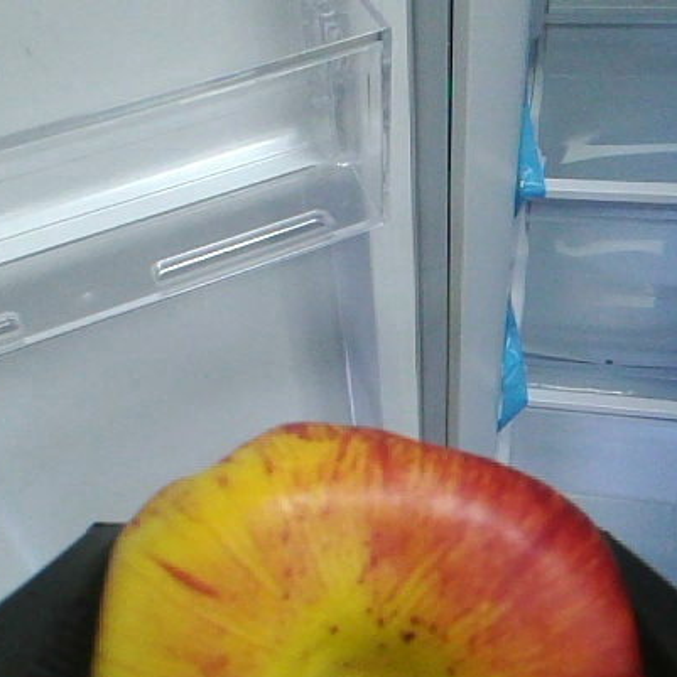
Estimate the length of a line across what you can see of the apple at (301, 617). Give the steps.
Physical size: about 5.8 cm
Endpoints: (100, 617), (632, 617)
Size in pixels = 632 - 100 = 532 px
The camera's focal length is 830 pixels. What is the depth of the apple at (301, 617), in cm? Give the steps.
Depth = focal length * physical size / size in pixels = 830 * 5.8 / 532 = 9.0 cm
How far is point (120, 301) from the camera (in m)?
0.341
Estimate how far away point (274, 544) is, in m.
0.089
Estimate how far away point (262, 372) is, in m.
0.511
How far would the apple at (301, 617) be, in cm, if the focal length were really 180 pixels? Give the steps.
Depth = focal length * physical size / size in pixels = 180 * 5.8 / 532 = 2.0 cm
